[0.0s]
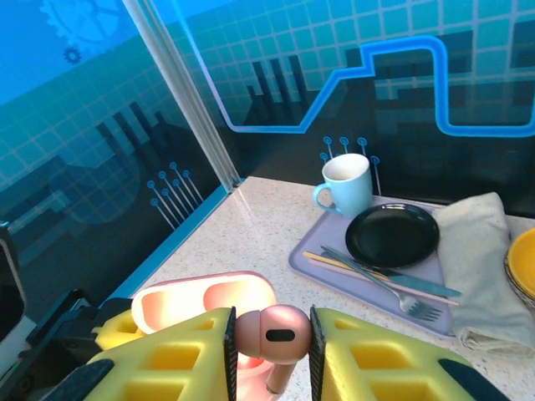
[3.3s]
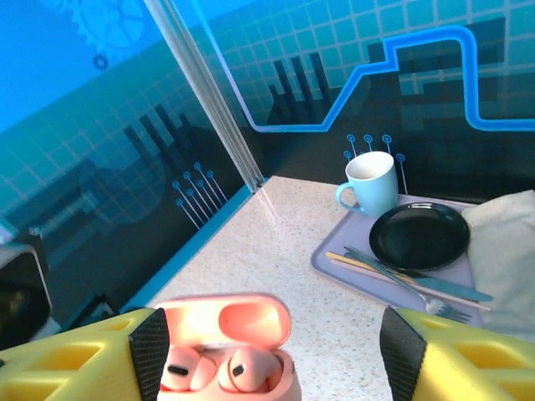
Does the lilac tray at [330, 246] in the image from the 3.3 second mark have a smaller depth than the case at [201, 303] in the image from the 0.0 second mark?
nope

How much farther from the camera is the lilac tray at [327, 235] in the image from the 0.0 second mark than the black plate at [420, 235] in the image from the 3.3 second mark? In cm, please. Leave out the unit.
8.7

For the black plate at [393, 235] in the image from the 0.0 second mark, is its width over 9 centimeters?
yep

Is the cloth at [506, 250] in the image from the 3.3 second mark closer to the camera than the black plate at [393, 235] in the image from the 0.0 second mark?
yep

